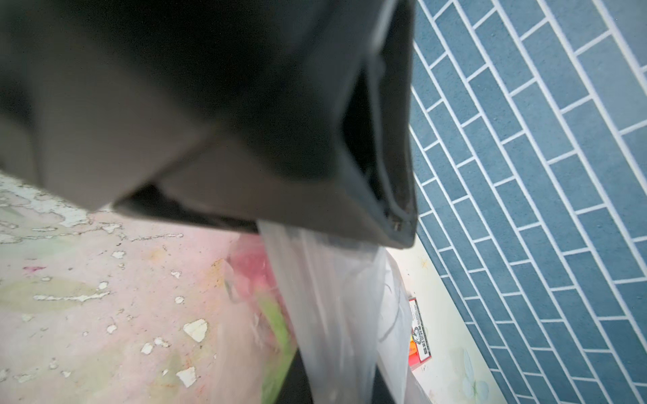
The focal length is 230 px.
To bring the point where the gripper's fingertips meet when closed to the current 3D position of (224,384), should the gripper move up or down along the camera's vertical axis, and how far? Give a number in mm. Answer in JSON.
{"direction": "down", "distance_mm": 107}

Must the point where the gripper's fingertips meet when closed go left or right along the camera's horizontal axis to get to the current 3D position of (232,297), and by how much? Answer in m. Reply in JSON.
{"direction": "left", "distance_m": 0.105}

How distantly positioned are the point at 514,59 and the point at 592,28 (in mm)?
86

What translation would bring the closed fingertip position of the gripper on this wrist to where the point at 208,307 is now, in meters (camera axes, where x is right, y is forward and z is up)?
(-0.122, 0.138, -0.043)

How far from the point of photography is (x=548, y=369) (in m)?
0.460

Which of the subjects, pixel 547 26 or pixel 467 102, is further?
pixel 467 102

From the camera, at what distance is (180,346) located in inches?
8.25

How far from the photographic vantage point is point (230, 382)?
22.2cm

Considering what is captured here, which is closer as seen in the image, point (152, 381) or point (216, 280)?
point (152, 381)

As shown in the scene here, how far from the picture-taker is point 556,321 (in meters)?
0.434

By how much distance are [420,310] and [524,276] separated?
0.219 meters

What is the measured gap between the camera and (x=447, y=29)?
1.381 feet

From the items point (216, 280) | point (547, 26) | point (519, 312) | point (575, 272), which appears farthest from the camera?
point (519, 312)

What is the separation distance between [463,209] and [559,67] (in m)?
0.262

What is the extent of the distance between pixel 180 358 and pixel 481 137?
555mm

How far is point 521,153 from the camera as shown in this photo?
411mm

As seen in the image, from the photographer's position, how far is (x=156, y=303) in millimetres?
210

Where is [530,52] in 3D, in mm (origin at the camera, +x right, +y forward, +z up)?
(327, 364, 236)

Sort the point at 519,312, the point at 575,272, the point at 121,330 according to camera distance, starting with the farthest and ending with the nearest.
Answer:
the point at 519,312 → the point at 575,272 → the point at 121,330

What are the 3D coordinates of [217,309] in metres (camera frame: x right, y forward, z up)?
(-0.115, 0.238, -0.098)

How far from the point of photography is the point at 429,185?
1.738ft

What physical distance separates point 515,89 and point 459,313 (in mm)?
459

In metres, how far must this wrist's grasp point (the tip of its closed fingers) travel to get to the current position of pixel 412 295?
0.411

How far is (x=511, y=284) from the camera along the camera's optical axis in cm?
47.2

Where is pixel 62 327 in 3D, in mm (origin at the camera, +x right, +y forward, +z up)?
(-202, 172, -83)

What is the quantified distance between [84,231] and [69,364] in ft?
0.314

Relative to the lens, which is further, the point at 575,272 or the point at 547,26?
the point at 575,272
